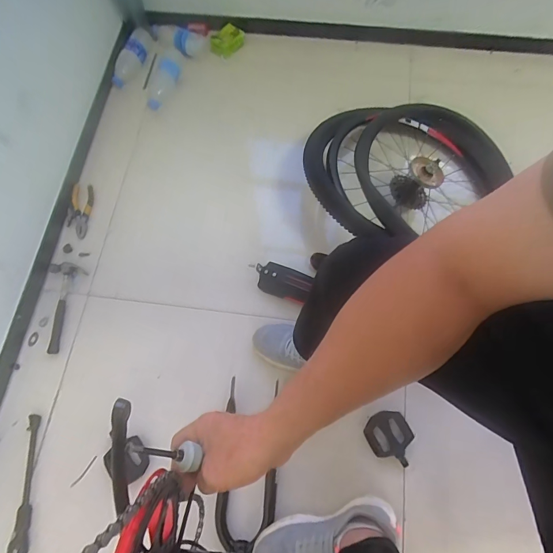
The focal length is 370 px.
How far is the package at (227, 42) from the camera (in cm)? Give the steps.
Edges: (211, 51), (242, 30)
Physical size: about 10.5 cm
Size in the image = sqrt((242 - 211)^2 + (51 - 30)^2) = 37 px
Depth = focal length * physical size / size in the image = 370 * 10.5 / 37 = 105.0 cm
